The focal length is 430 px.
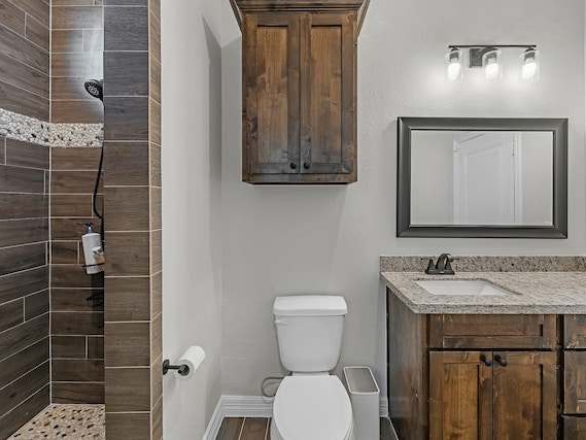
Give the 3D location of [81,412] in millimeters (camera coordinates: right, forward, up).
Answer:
(-1125, 2284, -1026)

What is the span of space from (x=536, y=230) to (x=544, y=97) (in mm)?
798

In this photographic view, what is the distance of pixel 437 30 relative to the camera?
2.56m

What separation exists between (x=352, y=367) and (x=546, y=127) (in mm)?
1841

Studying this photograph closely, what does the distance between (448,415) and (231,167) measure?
5.74 ft

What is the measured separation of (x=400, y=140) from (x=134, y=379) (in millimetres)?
1911

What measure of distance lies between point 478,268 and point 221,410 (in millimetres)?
1767

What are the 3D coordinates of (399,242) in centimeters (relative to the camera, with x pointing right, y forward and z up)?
(64, 259, -14)

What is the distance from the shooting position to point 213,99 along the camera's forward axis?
7.92 ft

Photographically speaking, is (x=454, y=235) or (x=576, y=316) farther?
(x=454, y=235)

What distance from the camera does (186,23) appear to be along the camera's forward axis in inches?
73.5

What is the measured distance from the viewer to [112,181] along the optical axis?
1.35m

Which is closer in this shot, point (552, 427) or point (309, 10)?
point (552, 427)

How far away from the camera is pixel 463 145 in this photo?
2523mm

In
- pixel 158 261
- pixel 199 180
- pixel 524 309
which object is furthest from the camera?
pixel 199 180

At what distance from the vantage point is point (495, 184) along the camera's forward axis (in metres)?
2.52

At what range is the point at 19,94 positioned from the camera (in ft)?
6.81

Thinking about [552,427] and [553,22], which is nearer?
[552,427]

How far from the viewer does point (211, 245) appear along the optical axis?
2.37 metres

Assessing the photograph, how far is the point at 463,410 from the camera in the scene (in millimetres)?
1781

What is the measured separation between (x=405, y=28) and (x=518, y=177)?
44.1 inches

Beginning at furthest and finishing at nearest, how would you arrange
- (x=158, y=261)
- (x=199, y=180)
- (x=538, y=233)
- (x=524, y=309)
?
(x=538, y=233)
(x=199, y=180)
(x=524, y=309)
(x=158, y=261)

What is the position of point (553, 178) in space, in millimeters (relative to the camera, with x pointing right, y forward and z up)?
(1553, 2538, 246)
